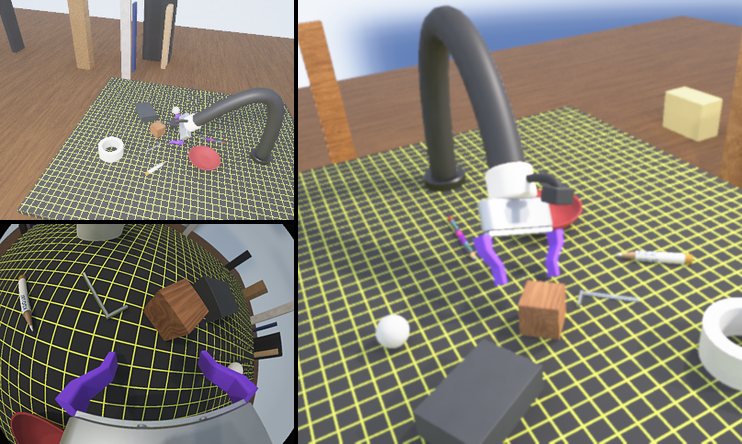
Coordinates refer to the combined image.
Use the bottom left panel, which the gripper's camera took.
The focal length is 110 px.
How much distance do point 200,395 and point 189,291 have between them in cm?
17.2

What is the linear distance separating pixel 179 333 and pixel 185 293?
0.154ft

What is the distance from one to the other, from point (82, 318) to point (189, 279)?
8.78 inches

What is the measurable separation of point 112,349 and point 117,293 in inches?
2.99

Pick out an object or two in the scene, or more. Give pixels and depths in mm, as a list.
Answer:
- box (216, 298): 163 mm
- block (176, 310): 102 mm
- hex key (99, 301): 124 mm
- marker (28, 308): 78 mm

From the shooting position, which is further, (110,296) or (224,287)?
(224,287)

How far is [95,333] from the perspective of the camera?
0.393 feet

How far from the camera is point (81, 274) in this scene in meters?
0.12

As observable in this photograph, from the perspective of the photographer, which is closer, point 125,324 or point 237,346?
point 125,324

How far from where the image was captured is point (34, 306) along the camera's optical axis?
9.0 centimetres

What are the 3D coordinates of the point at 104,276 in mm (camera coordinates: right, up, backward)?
(-64, 87, -138)

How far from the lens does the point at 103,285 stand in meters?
0.14

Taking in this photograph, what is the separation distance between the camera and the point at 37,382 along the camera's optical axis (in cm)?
7.6

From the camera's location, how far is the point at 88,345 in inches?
4.49

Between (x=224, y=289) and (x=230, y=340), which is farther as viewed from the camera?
(x=230, y=340)

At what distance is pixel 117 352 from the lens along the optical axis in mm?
125

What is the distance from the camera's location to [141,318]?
145mm

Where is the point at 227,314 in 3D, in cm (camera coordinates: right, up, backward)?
(15.8, 3.9, -17.0)
